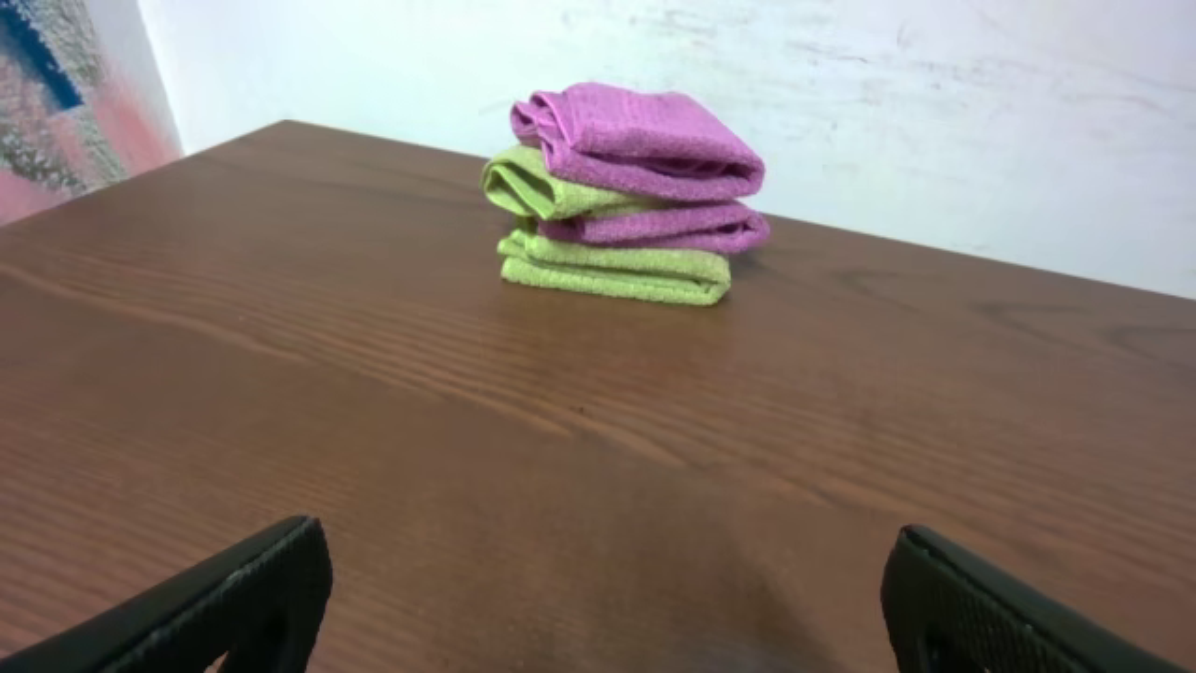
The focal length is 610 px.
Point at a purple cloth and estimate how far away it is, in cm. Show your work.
Pixel: (638, 143)
Edges: (513, 125), (759, 157)
Size in pixels = sqrt((759 - 513)^2 + (157 - 125)^2) = 248 px
Real size: about 16.3 cm
Depth = focal length * real size / size in pixels = 610 * 16.3 / 248 = 40.1 cm
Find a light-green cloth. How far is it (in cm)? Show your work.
Pixel: (675, 277)
Edges: (500, 248), (728, 287)
Size in pixels = sqrt((728 - 500)^2 + (287 - 248)^2) = 231 px
Real size: about 16.3 cm
Depth = focal length * real size / size in pixels = 610 * 16.3 / 231 = 43.0 cm
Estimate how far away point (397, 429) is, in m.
0.31
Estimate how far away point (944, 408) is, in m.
0.37
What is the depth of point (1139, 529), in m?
0.30
